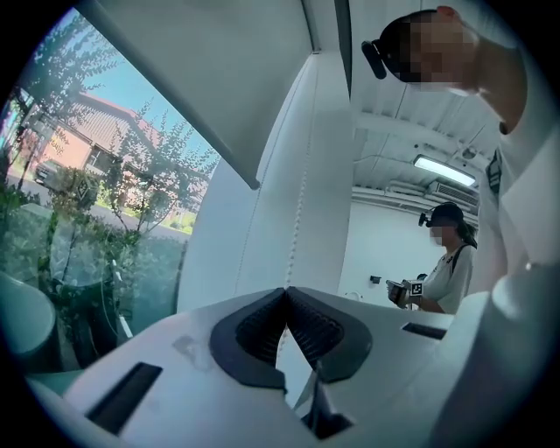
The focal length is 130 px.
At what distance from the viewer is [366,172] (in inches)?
85.42

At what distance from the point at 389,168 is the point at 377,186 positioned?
63.1 centimetres

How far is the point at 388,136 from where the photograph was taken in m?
1.315

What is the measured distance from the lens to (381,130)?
3.860ft

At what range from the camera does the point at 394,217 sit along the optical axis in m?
2.230

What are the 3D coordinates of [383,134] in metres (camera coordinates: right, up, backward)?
(1.372, 1.213, -1.321)

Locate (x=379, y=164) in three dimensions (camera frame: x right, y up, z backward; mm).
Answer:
(1664, 1012, -1859)

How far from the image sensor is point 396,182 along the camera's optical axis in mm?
1978

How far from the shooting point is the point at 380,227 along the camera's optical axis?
2.264 meters

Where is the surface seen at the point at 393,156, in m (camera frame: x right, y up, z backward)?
(1.727, 1.054, -1.563)

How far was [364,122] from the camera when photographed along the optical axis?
117.2 centimetres

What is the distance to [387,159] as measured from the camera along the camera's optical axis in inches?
66.13
